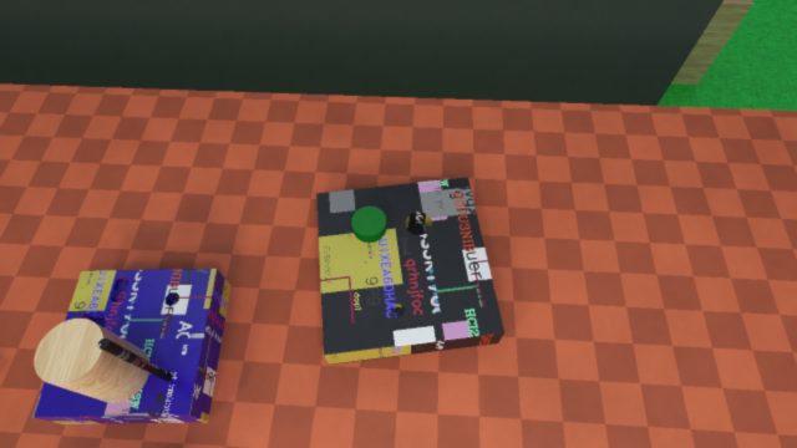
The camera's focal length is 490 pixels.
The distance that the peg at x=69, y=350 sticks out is 5 cm.
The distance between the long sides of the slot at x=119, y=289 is 1 cm.
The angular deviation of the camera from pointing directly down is 30°.
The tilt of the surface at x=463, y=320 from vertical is 90°.
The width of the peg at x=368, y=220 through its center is 2 cm.
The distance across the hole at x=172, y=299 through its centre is 1 cm.
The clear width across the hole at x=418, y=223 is 2 cm.
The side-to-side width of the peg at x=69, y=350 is 3 cm.
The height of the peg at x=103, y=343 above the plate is 7 cm.
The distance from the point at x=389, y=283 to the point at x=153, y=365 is 14 cm.
